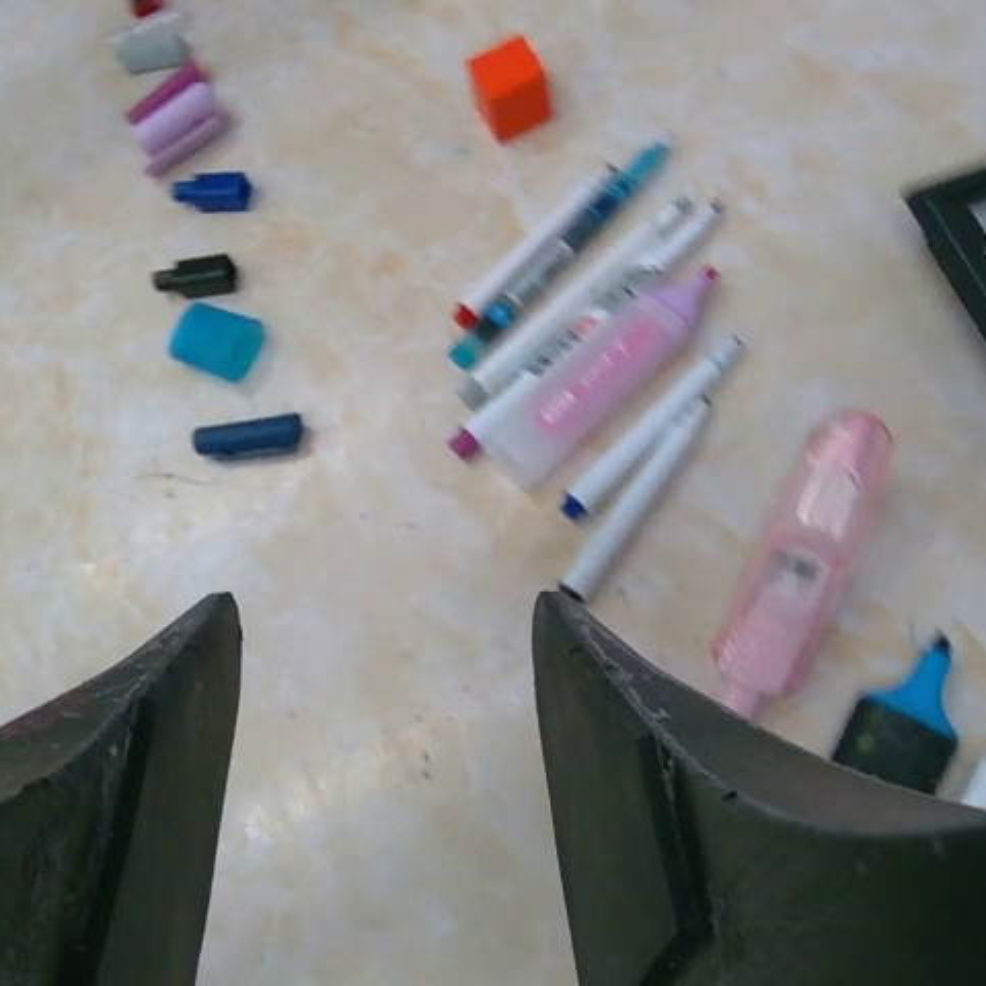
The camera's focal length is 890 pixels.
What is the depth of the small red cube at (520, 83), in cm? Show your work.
Actual size ≈ 2.8 cm
Opposite edges: (477, 105), (545, 71)
Apparent size = √((545 − 477)² + (105 − 71)²) = 76 px
Distance from the camera = focal length × actual size ÷ apparent size = 890 × 2.8 ÷ 76 = 32.8 cm
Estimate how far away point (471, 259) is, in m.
0.34
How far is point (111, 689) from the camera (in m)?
0.10
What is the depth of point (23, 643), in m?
0.33
